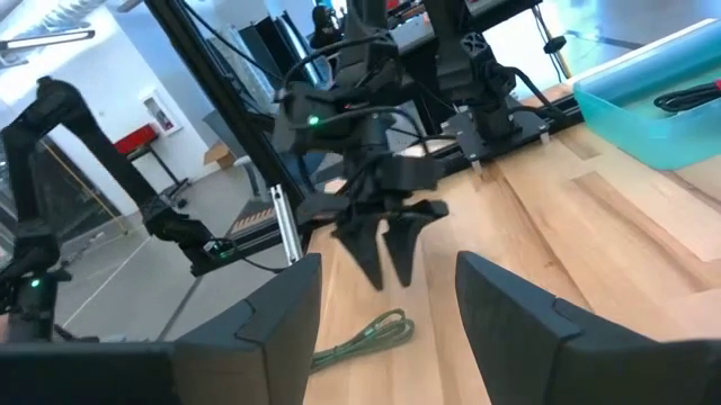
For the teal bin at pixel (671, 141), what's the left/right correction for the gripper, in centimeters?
31.2 centimeters right.

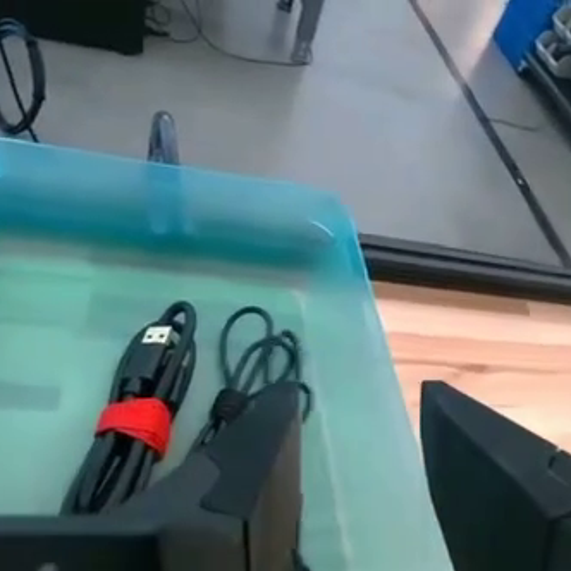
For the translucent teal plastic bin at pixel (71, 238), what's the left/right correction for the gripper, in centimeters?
14.2 centimeters left.

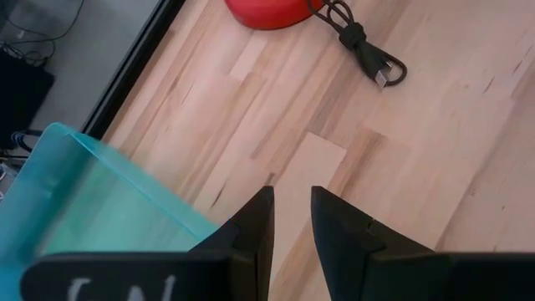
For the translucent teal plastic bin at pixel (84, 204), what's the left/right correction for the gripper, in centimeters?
24.8 centimeters left.

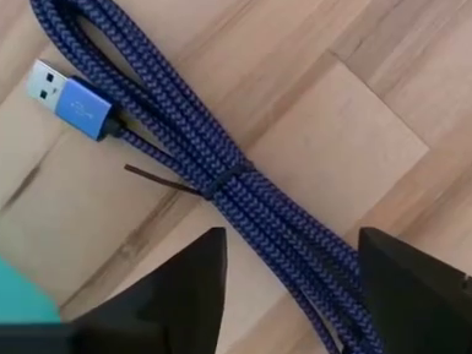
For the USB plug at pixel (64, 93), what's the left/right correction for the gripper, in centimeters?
7.2 centimeters left.

